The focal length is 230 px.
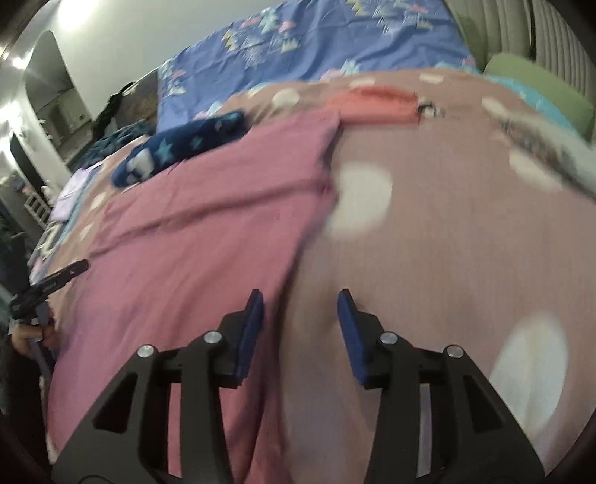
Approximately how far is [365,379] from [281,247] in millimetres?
104

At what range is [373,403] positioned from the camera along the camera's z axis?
3.36 inches

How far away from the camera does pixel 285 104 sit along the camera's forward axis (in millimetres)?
499

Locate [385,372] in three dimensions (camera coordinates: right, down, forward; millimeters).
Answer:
(29, 46, 63)

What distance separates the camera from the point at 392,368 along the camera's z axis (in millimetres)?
61

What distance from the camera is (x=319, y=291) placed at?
0.433 feet

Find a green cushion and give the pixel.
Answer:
(556, 89)

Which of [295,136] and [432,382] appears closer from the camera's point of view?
[432,382]

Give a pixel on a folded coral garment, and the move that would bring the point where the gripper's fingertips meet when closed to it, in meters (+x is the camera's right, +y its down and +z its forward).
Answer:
(373, 104), offset (0.148, -0.298, 0.256)

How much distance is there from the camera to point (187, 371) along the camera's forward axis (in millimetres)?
58

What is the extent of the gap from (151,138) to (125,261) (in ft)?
1.240

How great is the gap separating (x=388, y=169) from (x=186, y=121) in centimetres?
99.4

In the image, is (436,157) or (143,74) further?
(143,74)

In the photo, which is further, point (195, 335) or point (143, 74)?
point (143, 74)

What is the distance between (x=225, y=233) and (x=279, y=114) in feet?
1.403

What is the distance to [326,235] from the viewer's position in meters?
0.156

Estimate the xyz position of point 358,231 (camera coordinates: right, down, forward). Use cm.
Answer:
(4.0, -0.3, 15.0)

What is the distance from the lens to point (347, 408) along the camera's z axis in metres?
0.088

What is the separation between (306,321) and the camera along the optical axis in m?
0.122
